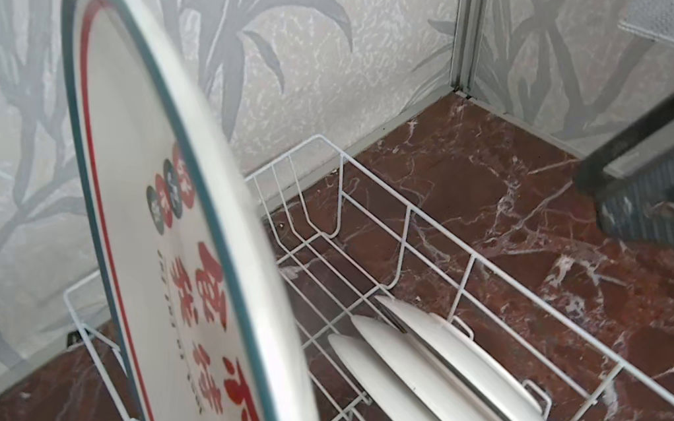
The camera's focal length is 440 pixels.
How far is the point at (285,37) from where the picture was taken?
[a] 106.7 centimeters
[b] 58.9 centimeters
b
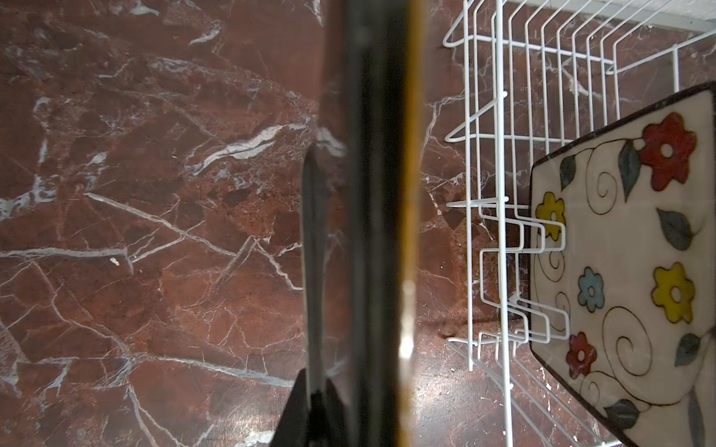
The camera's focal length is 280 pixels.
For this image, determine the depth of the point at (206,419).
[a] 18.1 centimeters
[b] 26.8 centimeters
b
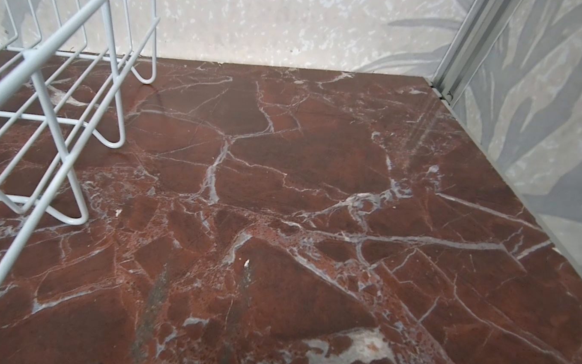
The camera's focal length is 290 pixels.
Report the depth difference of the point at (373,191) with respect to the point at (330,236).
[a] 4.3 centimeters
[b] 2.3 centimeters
a
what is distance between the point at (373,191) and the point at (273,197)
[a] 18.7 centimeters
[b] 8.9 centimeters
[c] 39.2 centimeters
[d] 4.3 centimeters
b
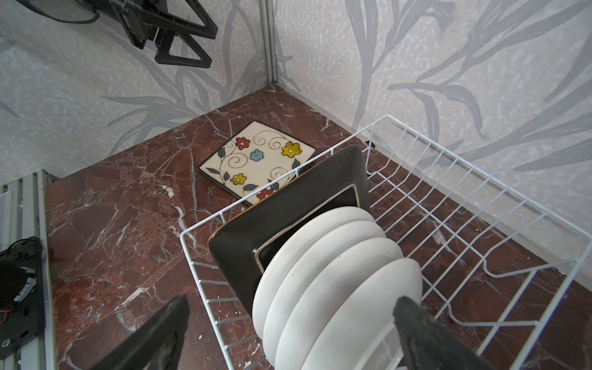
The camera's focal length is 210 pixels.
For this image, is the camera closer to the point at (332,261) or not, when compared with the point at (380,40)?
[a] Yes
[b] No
a
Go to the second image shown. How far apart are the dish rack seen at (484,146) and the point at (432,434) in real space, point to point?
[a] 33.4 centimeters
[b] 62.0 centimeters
a
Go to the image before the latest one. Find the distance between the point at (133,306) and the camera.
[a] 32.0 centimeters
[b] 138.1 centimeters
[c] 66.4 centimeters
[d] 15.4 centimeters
d
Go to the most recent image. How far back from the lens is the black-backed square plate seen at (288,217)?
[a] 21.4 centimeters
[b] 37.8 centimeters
a
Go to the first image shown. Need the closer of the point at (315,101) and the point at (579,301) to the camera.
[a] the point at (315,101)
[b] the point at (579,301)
b
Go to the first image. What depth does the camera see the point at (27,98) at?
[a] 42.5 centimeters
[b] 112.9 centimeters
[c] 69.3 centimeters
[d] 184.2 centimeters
a
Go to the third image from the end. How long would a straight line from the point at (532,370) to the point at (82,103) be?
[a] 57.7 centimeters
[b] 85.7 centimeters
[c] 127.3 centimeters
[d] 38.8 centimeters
a
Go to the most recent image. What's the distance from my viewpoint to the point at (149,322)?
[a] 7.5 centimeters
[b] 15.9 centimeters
a
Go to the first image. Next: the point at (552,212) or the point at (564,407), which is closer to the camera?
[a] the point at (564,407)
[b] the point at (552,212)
a
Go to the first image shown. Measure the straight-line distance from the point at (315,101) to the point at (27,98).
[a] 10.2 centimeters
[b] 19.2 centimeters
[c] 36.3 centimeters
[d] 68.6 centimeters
c
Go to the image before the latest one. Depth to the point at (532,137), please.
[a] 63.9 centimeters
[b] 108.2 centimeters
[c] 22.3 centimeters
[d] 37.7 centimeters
d
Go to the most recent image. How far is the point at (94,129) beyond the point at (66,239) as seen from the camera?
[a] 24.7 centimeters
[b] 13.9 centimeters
b
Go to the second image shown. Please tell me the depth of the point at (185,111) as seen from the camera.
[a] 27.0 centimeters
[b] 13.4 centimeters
a
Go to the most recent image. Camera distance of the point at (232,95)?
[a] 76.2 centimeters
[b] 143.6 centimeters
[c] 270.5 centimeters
a
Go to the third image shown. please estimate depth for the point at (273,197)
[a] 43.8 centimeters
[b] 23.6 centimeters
b
